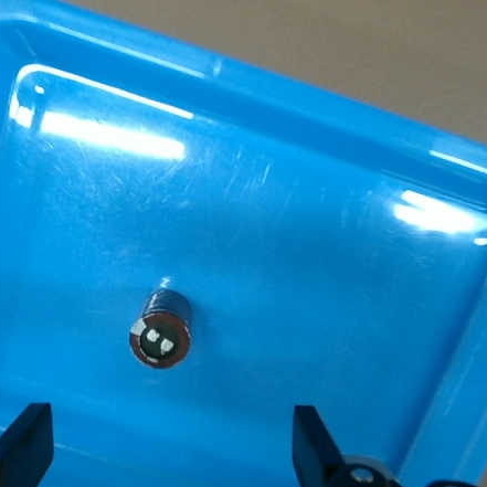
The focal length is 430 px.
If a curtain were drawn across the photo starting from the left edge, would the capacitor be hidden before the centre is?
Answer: yes
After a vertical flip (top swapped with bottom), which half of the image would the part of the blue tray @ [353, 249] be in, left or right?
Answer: right
